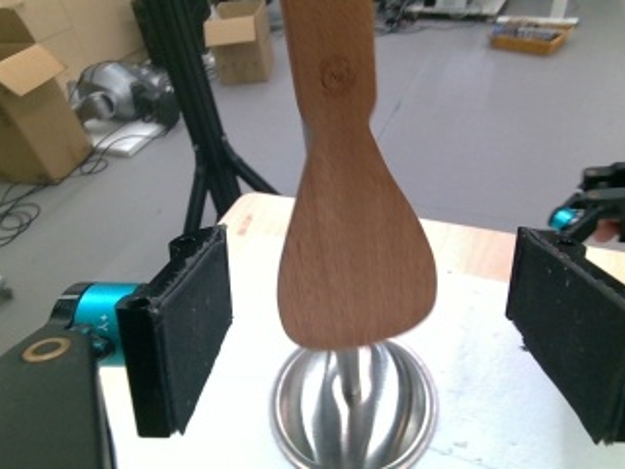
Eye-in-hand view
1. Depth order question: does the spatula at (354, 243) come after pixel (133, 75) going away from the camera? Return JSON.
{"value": false}
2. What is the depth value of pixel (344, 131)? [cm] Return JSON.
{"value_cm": 15.6}
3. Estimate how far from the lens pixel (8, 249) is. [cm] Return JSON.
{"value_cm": 162.0}
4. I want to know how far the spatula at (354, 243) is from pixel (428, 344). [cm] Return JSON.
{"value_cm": 26.8}
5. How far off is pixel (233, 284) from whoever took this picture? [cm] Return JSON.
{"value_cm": 49.9}
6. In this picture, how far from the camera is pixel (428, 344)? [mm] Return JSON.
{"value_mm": 410}
